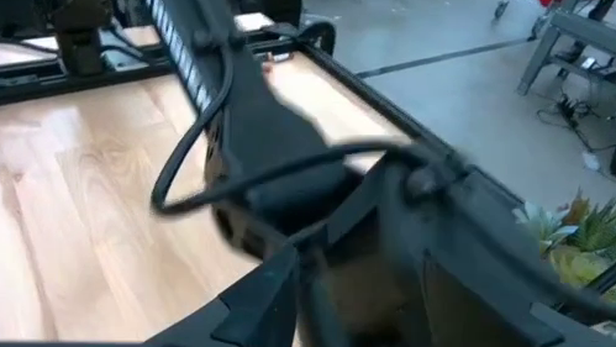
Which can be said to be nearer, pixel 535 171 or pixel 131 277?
pixel 131 277

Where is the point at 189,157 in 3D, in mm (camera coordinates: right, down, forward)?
(-150, -20, 513)

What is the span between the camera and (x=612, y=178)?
81.18 inches

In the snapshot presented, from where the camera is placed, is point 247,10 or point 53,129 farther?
point 247,10

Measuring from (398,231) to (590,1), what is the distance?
3.326m

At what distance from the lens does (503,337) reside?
0.064m

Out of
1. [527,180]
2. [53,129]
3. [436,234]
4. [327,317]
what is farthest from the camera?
[527,180]

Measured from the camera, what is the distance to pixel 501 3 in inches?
152.97

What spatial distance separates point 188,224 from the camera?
0.432m

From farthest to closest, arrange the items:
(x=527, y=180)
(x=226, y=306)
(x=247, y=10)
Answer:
(x=247, y=10), (x=527, y=180), (x=226, y=306)

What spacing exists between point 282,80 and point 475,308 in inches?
25.50

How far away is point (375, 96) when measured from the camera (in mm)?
656

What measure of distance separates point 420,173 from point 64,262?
369mm

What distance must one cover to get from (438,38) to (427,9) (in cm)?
68.6

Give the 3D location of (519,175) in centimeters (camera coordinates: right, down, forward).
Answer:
(107.7, 1.3, 198.4)

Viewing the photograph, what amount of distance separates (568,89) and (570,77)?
15.0cm

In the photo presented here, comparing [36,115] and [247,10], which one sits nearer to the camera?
[36,115]

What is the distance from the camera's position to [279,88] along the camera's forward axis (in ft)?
2.200

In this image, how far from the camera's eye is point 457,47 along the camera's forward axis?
3.152 meters

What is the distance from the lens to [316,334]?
0.595ft

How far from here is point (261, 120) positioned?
22.2cm

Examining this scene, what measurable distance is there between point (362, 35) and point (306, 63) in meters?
2.539

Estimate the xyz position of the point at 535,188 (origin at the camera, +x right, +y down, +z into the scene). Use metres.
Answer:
(1.126, 0.073, 1.921)
